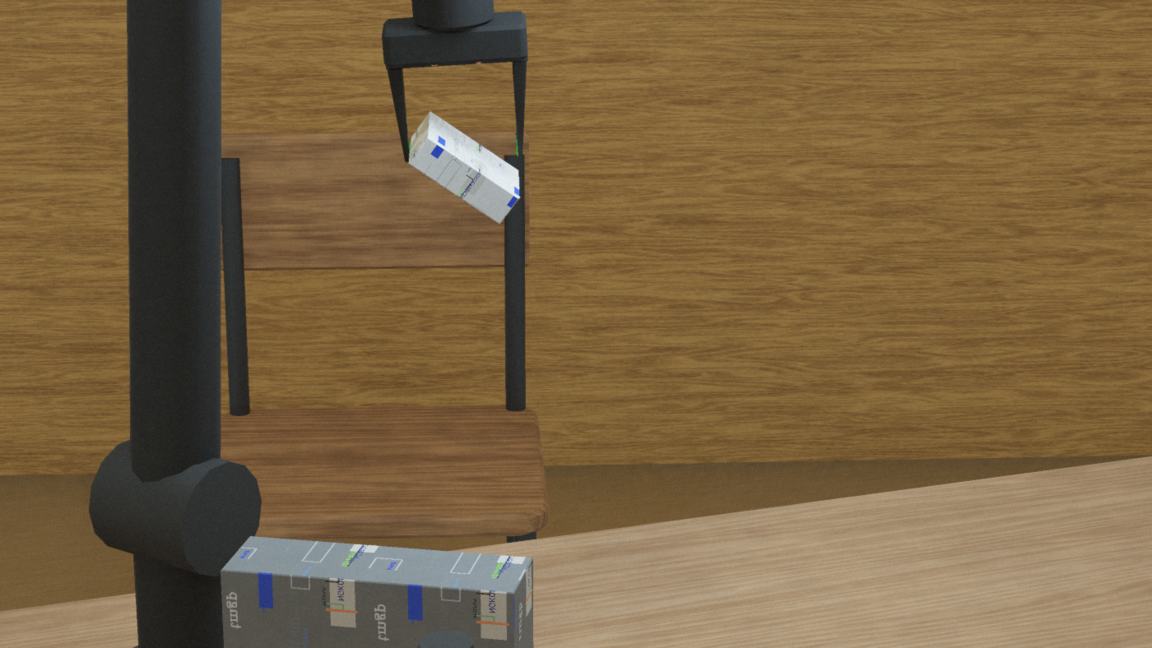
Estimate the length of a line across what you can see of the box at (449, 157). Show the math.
Real size: about 9.9 cm
Edges: (413, 133), (515, 202)
Apparent size = sqrt((515 - 413)^2 + (202 - 133)^2) = 123 px
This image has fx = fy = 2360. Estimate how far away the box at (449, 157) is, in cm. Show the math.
Distance from the camera = focal length * real size / apparent size = 2360 * 9.9 / 123 = 190.0 cm
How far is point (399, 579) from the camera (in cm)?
150.4
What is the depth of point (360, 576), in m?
1.507
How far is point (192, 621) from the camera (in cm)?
166.0
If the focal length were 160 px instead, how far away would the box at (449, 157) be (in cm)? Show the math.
Distance from the camera = focal length * real size / apparent size = 160 * 9.9 / 123 = 12.9 cm
